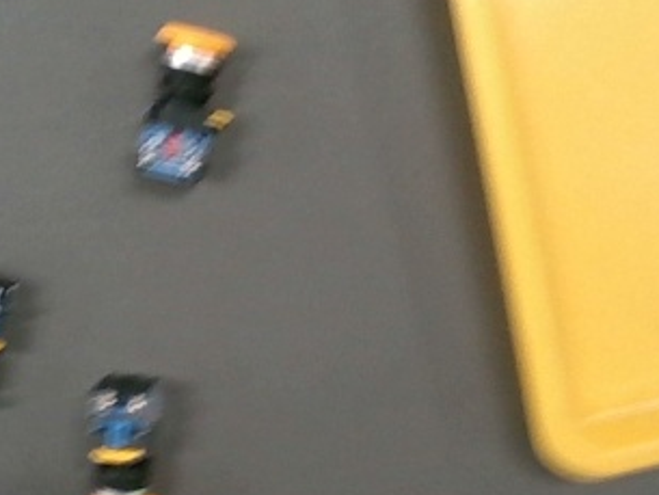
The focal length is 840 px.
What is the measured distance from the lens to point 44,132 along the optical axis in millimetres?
464

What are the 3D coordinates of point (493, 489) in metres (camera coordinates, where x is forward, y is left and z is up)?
(0.498, -0.099, -0.147)

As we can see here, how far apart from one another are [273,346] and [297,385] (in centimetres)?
2.7

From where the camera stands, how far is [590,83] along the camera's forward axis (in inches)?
18.53

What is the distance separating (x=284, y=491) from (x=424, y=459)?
0.086 metres

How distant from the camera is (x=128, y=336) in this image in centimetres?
47.8

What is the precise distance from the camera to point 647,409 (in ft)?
1.613

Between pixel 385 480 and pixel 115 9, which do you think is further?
pixel 385 480

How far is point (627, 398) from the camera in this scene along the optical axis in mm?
493

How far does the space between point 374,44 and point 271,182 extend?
0.094 metres

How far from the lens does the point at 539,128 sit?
0.471 meters

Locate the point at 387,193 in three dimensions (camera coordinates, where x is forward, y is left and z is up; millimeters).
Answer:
(475, -32, 29)

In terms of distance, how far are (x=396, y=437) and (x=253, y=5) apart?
0.846 ft

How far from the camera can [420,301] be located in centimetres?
48.3

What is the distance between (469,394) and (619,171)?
0.152m

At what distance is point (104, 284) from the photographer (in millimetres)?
474

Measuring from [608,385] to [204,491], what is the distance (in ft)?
0.815

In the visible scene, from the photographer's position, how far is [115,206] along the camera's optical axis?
47.0cm

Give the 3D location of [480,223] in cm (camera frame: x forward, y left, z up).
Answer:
(47.9, -8.5, 1.3)

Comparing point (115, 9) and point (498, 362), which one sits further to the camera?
point (498, 362)
